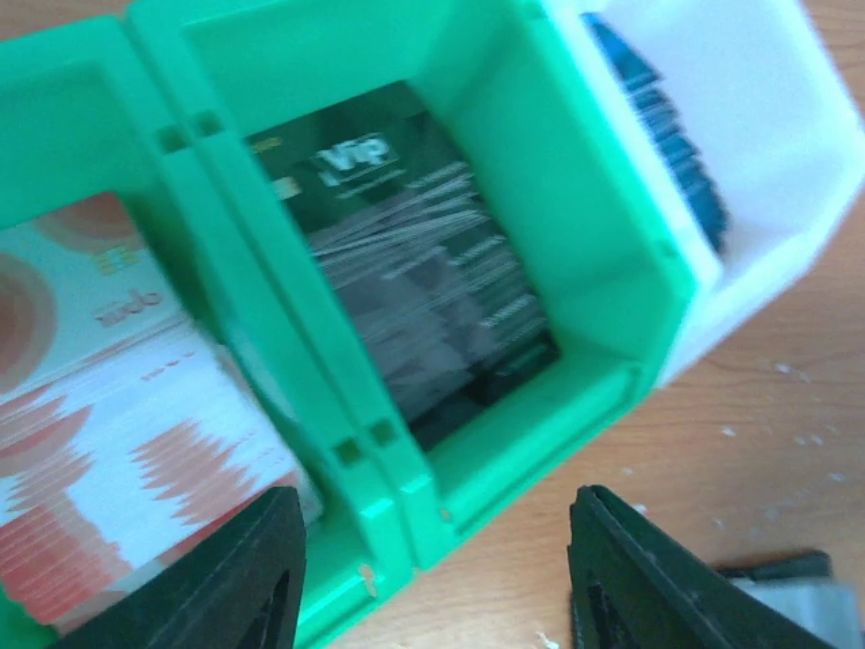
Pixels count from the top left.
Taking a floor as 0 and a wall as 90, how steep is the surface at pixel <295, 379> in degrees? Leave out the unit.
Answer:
5
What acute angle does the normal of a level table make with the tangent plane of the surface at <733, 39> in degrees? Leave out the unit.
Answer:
8
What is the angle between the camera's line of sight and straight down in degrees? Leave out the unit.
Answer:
23
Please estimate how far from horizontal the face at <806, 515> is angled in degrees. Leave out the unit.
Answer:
0
